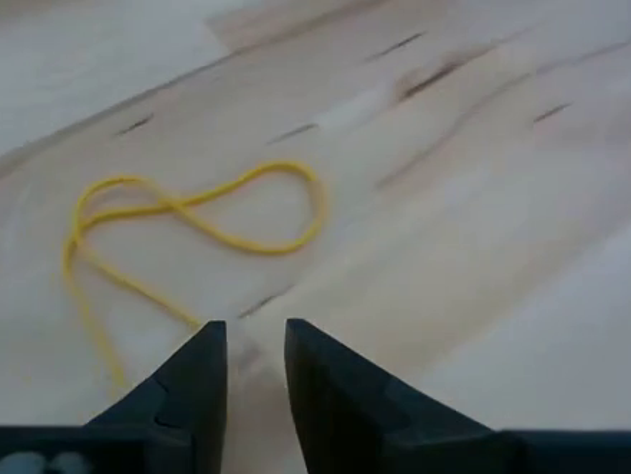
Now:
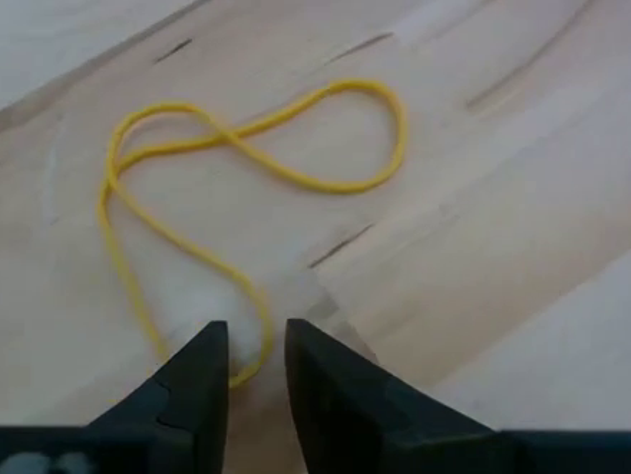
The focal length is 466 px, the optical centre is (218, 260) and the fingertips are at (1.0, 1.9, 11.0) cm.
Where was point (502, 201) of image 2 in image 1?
[406, 263]
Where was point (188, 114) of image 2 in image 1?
[143, 185]
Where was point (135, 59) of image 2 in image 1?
[98, 133]
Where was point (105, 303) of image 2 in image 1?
[64, 343]
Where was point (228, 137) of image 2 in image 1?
[176, 205]
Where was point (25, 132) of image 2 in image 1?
out of view
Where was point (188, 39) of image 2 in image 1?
[146, 118]
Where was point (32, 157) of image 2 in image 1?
out of view
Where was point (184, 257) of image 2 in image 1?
[137, 305]
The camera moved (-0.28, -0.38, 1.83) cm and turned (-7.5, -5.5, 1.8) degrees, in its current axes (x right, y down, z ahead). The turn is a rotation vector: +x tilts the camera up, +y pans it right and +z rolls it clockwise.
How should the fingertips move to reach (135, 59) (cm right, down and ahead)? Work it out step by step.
In image 1: (98, 133)
Lens distortion: small
Without the rotation = (98, 133) rotated by (7.5, 5.5, -1.8) degrees = (136, 71)
Shift in y = 71 − 59 = 12 px
Pixels from centre = 71 − 260 = -189 px
Depth = (focal length × move down − pixels from centre × move ahead) / shift = (466 × (-0.38) − (-189) × 1.83) / 12 = (-177.08 − (-345.87)) / 12 = 168.79 / 12 = 14.1 cm
Right of the camera = (x − centre x) × depth / focal length = (135 − 218) × 14.1 / 466 = -2.5 cm
Down from the camera = (y − centre y) × depth / focal length = (59 − 260) × 14.1 / 466 = -6.1 cm
From the fingertips = (right, down, depth) − fingertips = (-2.5, -6.1, 14.1) − (1.0, 1.9, 11.0) = (-3.5, -8.0, 3.1) cm
Would closing now pinch that exact spot? no
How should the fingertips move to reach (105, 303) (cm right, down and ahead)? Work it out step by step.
In image 1: (64, 343)
Lens distortion: small
Without the rotation = (64, 343) rotated by (7.5, 5.5, -1.8) degrees = (116, 284)
Shift in y = 284 − 303 = -19 px
Pixels from centre = 284 − 260 = 24 px
Depth = (focal length × move down − pixels from centre × move ahead) / shift = (466 × (-0.38) − 24 × 1.83) / (-19) = (-177.08 − 43.92) / (-19) = -221 / (-19) = 11.6 cm
Right of the camera = (x − centre x) × depth / focal length = (105 − 218) × 11.6 / 466 = -2.8 cm
Down from the camera = (y − centre y) × depth / focal length = (303 − 260) × 11.6 / 466 = 1.1 cm
From the fingertips = (right, down, depth) − fingertips = (-2.8, 1.1, 11.6) − (1.0, 1.9, 11.0) = (-3.8, -0.8, 0.6) cm
Would closing now pinch that exact spot? maybe
